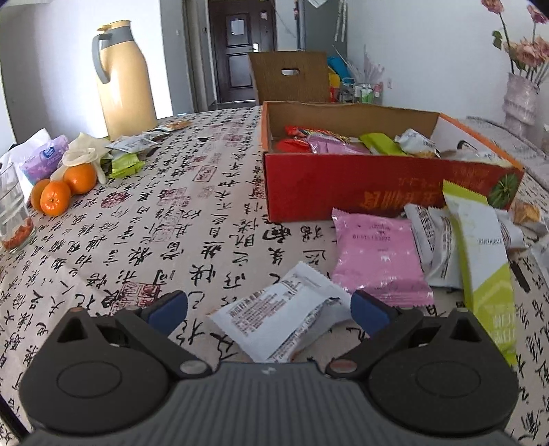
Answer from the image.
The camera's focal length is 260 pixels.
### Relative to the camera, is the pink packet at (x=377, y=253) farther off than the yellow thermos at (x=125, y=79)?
no

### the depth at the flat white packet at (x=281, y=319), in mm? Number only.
143

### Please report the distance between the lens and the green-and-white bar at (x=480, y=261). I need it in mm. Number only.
130

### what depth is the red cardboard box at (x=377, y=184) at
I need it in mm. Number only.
206

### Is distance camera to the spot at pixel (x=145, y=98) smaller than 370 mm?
no

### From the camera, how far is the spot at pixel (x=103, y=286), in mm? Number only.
181

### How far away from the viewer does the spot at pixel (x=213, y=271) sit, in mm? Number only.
194

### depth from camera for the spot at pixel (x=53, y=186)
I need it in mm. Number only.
260

